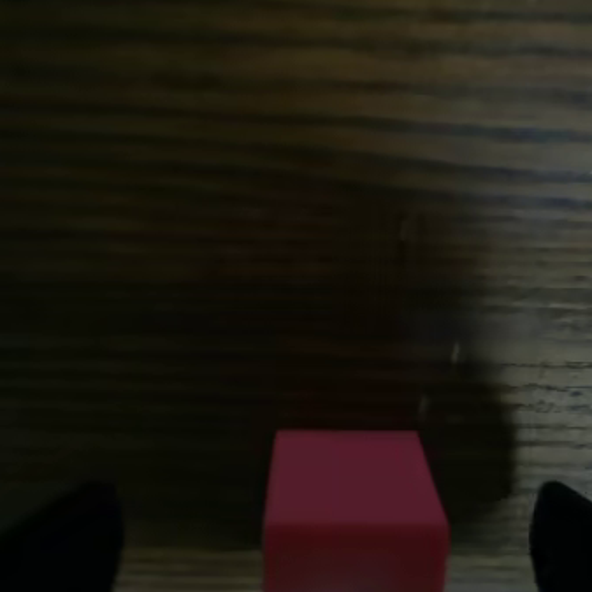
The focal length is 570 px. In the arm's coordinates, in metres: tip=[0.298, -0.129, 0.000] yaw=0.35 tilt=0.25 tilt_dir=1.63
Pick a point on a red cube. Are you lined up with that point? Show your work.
Red cube: pixel (357, 526)
Spot straight below the gripper: (321, 516)
Offset right in the picture ≈ 0.005 m
Offset up in the picture ≈ 0.009 m
Picture right, in the arm's axes = (cos(yaw), sin(yaw)) = (cos(0.35), sin(0.35)) = (0.939, 0.343)
Picture up, in the arm's axes = (-sin(yaw), cos(yaw)) = (-0.343, 0.939)
Move = offset right × picture right + offset up × picture up = 0.005 × (0.939, 0.343) + 0.009 × (-0.343, 0.939) = (0.002, 0.010) m
Target = tip + move = (0.298, -0.129) + (0.002, 0.010) = (0.300, -0.119) m
Distance to move = √(0.002² + 0.010²) = 0.010 m
Lined up (within 0.02 m)? 0.010 < 0.02, so yes
